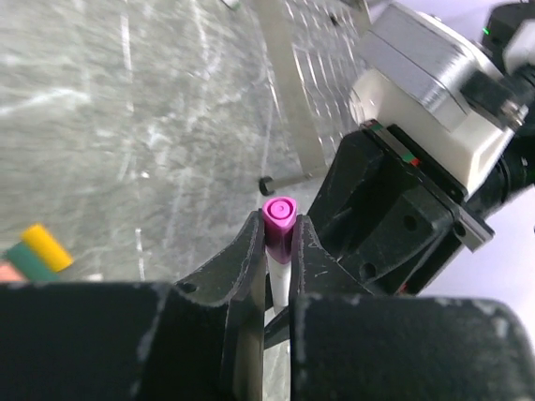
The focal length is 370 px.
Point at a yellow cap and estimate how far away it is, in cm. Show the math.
Position in the image: (38, 239)
Edges: (28, 228), (66, 267)
Span in the image = √((66 - 28)² + (267 - 228)²) = 54 px
Real span ≈ 3.1 cm
Distance = focal length · real span / span in the image = 370 · 3.1 / 54 = 21.2 cm
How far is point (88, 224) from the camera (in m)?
0.245
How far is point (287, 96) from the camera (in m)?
0.398
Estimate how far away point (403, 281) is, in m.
0.187
